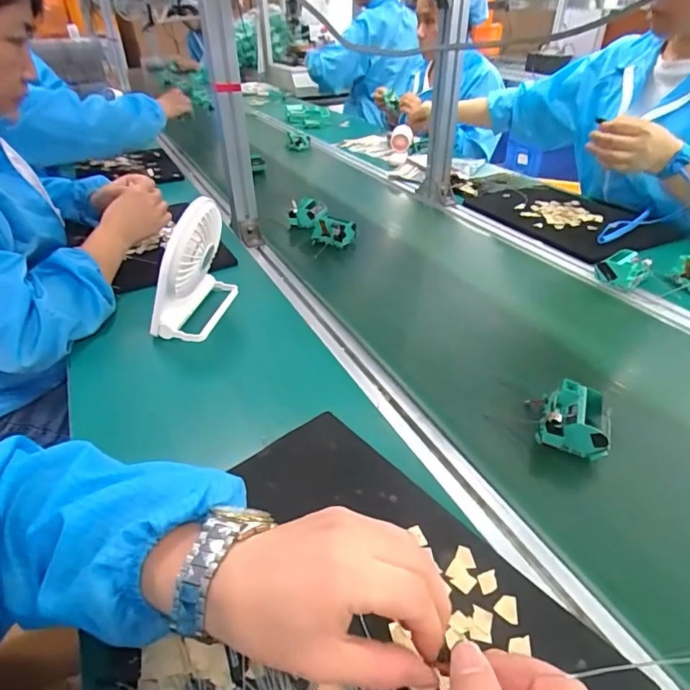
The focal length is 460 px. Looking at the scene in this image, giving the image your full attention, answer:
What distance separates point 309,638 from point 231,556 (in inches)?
2.36

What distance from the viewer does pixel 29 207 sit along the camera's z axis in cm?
76.3

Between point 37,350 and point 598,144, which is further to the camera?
point 598,144

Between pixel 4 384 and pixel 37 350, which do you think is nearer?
pixel 37 350

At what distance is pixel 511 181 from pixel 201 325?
0.85 m

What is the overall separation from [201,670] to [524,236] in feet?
2.75

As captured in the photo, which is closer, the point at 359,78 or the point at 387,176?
the point at 387,176

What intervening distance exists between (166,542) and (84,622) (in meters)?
0.06

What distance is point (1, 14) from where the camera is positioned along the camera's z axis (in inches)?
23.27

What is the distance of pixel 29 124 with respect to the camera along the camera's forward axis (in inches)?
42.83

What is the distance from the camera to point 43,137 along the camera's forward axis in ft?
3.65

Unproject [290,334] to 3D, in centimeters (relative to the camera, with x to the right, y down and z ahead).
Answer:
(-7.5, -1.4, 63.7)

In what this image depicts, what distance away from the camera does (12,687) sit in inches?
33.37

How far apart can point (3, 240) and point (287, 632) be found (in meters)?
0.62

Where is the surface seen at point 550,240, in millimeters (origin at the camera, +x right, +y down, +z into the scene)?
(384, -194, 868)

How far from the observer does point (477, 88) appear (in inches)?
61.49

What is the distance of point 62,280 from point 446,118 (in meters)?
0.78

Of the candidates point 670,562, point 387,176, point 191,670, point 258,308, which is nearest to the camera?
point 191,670

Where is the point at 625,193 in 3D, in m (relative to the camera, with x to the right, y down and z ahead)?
(0.562, -0.304, 0.931)

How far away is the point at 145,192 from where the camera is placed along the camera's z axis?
2.440 ft

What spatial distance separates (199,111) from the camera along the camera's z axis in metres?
2.53

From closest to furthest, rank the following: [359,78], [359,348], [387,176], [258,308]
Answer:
[359,348]
[258,308]
[387,176]
[359,78]

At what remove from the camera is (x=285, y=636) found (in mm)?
221
